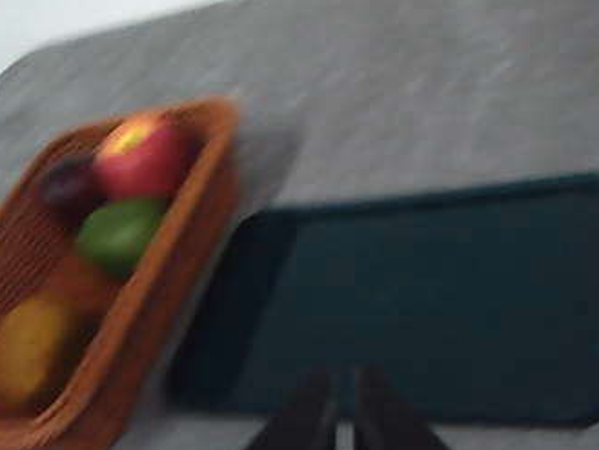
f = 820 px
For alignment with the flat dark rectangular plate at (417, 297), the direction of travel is right.
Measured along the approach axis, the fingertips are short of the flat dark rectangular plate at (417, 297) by 30.7cm.
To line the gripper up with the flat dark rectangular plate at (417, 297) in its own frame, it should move 4.3cm to the right and 14.9cm down.
